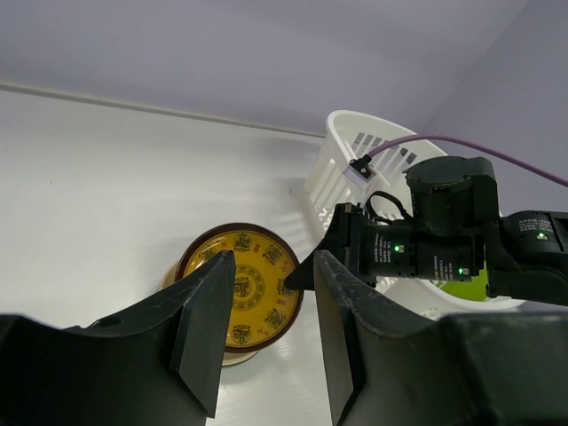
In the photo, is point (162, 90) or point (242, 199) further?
point (162, 90)

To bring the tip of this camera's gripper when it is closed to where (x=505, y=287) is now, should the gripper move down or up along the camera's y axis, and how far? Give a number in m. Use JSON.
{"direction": "down", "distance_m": 0.043}

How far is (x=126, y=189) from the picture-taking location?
510mm

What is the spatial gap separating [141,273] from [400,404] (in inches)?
17.08

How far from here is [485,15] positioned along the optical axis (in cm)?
75.9

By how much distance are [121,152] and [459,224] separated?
0.501 m

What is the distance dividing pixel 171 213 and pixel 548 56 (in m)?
0.829

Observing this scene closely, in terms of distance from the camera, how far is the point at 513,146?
31.05 inches

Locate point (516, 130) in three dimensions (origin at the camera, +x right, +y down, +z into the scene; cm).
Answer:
(52.4, -19.8, 78.1)

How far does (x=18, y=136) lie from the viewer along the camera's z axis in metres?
0.492

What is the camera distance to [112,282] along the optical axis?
0.412 metres

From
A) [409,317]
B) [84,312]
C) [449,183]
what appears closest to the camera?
[409,317]

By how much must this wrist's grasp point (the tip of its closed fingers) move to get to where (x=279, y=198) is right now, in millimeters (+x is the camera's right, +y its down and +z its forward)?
(-8, -53, 493)

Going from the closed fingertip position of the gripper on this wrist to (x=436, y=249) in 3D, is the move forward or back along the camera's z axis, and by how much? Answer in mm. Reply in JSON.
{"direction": "forward", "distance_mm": 167}

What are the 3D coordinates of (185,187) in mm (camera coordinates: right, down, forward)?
(-163, -49, 562)

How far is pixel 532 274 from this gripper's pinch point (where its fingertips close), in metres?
0.246

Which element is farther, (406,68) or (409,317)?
(406,68)

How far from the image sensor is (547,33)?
28.83 inches

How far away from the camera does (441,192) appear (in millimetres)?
285

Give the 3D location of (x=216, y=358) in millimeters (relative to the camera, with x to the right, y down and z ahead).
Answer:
(-23, 46, 113)

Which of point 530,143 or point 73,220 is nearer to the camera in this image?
point 73,220

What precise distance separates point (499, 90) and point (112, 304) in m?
0.911

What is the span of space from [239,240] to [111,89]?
0.426 meters

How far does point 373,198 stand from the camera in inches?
15.40

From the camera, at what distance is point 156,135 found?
2.021ft

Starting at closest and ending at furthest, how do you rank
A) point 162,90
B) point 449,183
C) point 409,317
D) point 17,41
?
point 409,317 → point 449,183 → point 17,41 → point 162,90

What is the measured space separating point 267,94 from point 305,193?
238 mm
